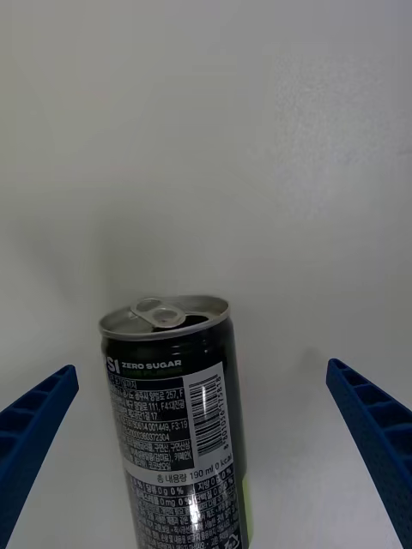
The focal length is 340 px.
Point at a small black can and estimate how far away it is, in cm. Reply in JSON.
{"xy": [176, 412], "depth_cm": 11.6}
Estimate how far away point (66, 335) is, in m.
0.171
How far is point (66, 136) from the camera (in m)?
0.154
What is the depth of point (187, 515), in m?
0.123
